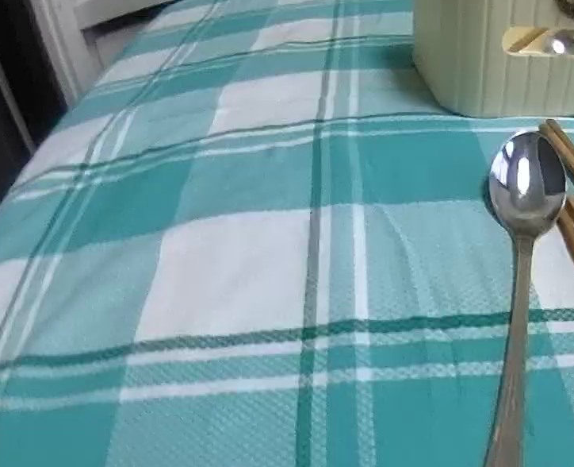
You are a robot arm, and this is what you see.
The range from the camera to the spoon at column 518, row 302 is 7.1 inches.
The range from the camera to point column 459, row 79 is 11.3 inches.
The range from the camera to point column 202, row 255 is 9.4 inches.
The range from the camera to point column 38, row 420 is 7.3 inches.
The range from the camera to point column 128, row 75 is 19.3 inches.
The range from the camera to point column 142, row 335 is 8.2 inches.
